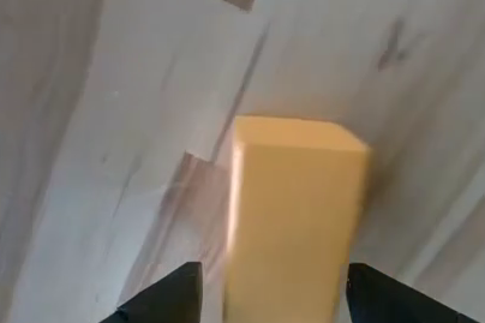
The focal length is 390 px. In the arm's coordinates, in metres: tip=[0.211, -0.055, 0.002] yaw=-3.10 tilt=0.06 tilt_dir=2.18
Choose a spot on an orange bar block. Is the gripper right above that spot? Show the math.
Orange bar block: pixel (286, 240)
Spot straight below the gripper: (282, 282)
Gap right in the image ≈ 0.000 m
Gap up in the image ≈ 0.019 m
Image right, in the arm's axes = (cos(yaw), sin(yaw)) = (cos(-3.10), sin(-3.10)) = (-0.999, -0.042)
Image up, in the arm's axes = (-sin(yaw), cos(yaw)) = (0.042, -0.999)
Move = gap right × image right + gap up × image up = 0.000 × (-0.999, -0.042) + 0.019 × (0.042, -0.999) = (0.001, -0.019) m
New position = tip + move = (0.211, -0.055) + (0.001, -0.019) = (0.212, -0.074) m
Distance to move = √(0.001² + (-0.019)²) = 0.019 m
Lined up (within 0.02 m)? 0.019 < 0.02, so yes
